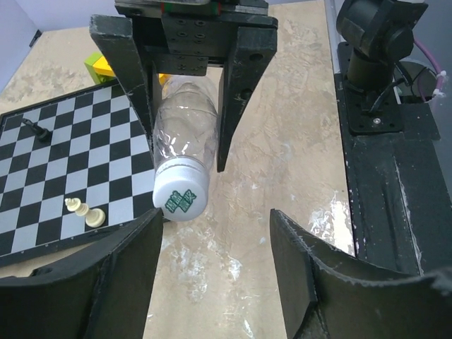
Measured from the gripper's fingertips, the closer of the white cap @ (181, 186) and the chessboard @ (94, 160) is the white cap.
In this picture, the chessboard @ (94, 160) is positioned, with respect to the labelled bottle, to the left.
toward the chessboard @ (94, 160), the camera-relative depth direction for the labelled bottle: farther
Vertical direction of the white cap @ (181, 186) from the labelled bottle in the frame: down
